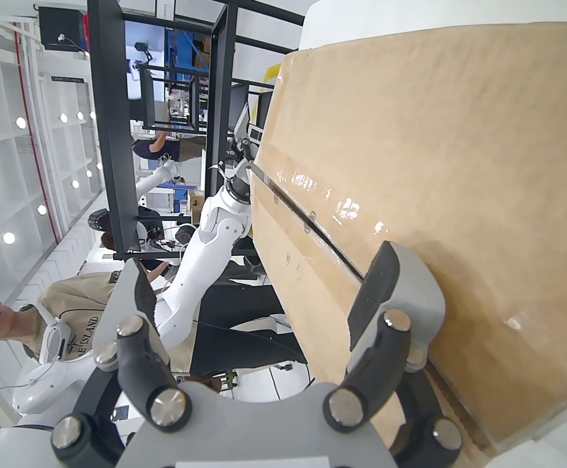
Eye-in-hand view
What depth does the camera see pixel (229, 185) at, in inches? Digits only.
17.2

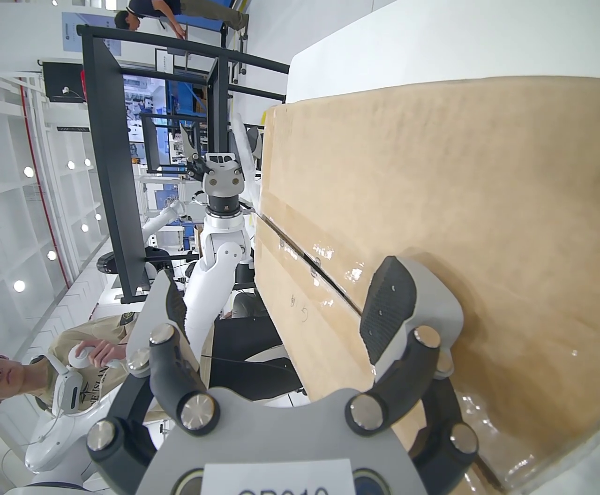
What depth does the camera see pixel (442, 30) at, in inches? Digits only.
8.4

